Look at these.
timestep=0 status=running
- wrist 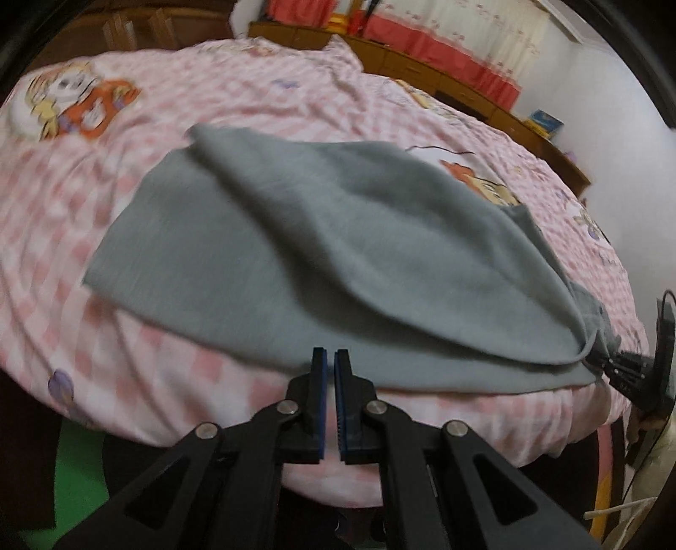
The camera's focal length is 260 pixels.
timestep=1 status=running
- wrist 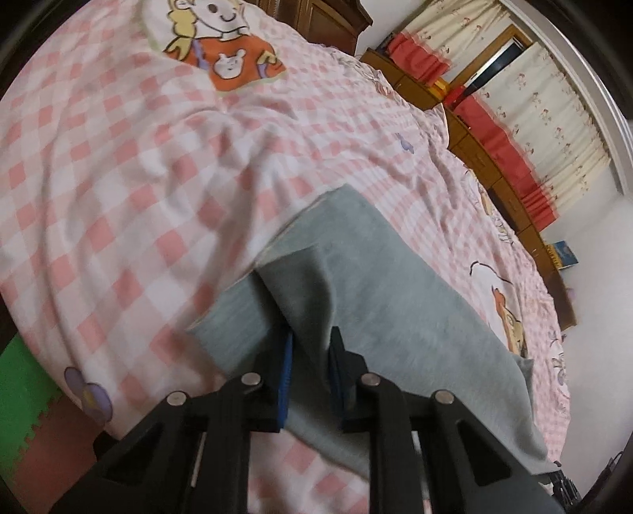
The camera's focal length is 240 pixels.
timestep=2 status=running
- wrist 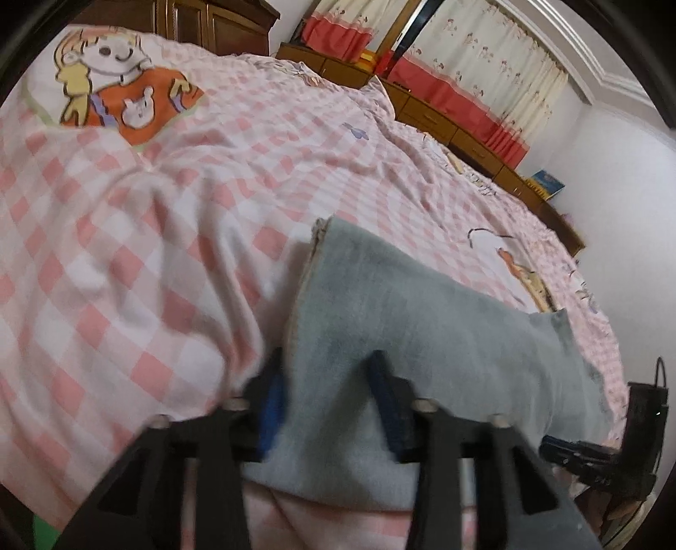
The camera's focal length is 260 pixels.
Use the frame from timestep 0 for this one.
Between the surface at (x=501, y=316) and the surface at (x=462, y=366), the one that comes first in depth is the surface at (x=462, y=366).
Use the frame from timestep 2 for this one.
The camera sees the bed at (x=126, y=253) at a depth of 9.9 cm.
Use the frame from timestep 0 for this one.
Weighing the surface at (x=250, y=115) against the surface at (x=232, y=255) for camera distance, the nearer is the surface at (x=232, y=255).
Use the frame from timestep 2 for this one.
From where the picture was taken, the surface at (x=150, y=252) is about 10.7 cm away.
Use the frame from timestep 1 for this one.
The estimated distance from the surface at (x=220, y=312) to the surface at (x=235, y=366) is 2.6 cm.
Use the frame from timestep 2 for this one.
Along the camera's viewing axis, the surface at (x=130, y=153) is 12.7 cm out.
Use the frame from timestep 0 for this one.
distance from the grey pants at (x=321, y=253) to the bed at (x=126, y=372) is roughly 13.4 cm
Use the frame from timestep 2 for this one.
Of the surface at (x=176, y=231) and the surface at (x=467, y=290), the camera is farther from the surface at (x=467, y=290).
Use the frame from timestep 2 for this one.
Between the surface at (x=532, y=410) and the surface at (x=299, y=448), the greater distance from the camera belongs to the surface at (x=532, y=410).
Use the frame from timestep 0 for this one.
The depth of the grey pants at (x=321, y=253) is 14.0 cm.
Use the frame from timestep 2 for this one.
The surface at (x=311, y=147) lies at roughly 27.4 cm from the camera.
